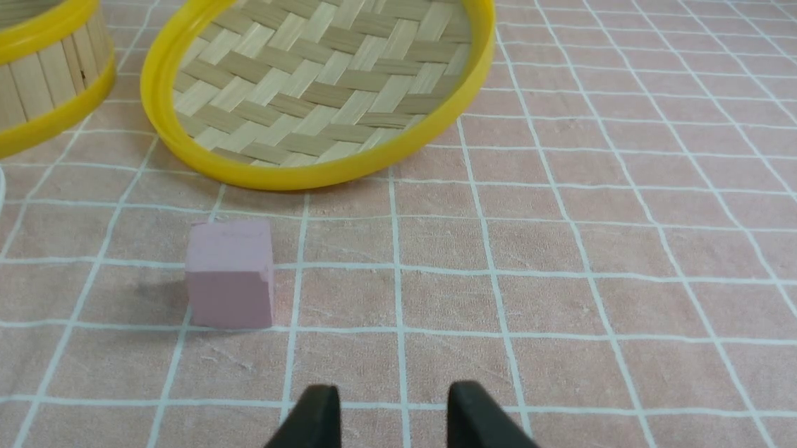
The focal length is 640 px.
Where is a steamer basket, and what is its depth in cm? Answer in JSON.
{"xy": [6, 58], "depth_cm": 35.3}
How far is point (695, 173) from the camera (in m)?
0.39
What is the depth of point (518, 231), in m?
0.34
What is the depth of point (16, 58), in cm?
35.8
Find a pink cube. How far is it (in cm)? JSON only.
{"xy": [229, 270], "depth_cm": 26.3}
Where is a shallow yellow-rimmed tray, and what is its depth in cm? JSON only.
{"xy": [301, 90], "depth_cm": 42.0}
